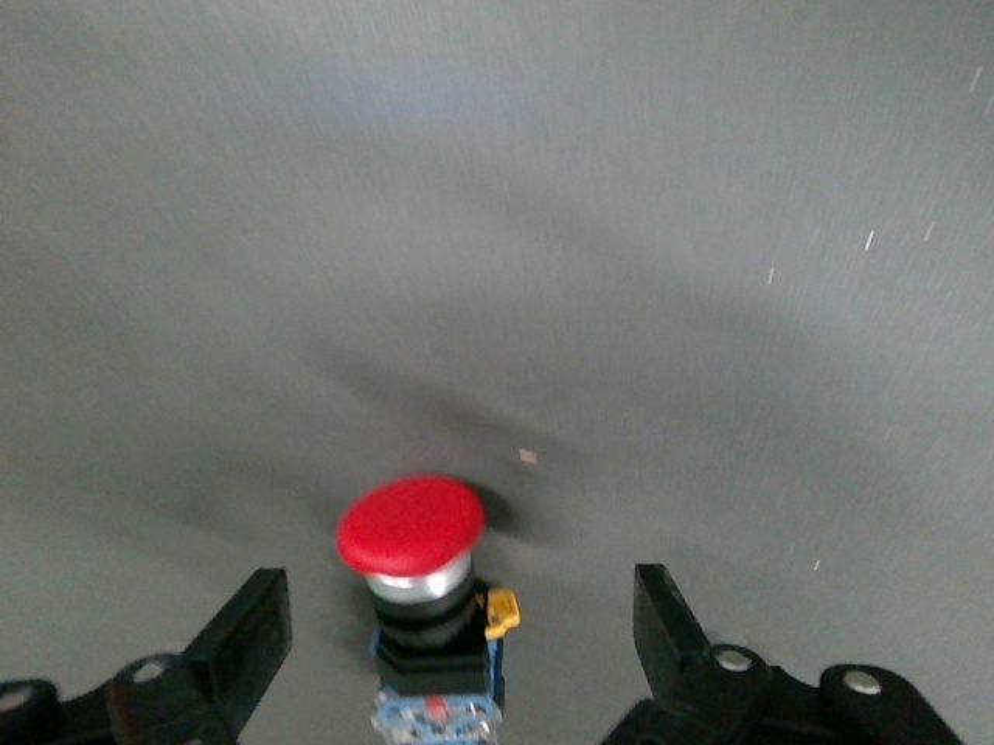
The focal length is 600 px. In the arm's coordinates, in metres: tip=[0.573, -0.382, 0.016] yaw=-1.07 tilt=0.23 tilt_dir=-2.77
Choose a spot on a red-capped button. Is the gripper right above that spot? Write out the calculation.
Red-capped button: pixel (409, 526)
Spot straight below the gripper: (464, 604)
Error right in the image ≈ -0.014 m
Error up in the image ≈ 0.024 m
Image right, in the arm's axes = (cos(yaw), sin(yaw)) = (cos(-1.07), sin(-1.07)) = (0.480, -0.877)
Image up, in the arm's axes = (-sin(yaw), cos(yaw)) = (0.877, 0.480)
Move = error right × image right + error up × image up = -0.014 × (0.480, -0.877) + 0.024 × (0.877, 0.480) = (0.014, 0.024) m
Target = tip + move = (0.573, -0.382) + (0.014, 0.024) = (0.587, -0.358) m
Distance to move = √(0.014² + 0.024²) = 0.028 m
Lined up (within 0.02 m)? 0.028 ≥ 0.02, so no
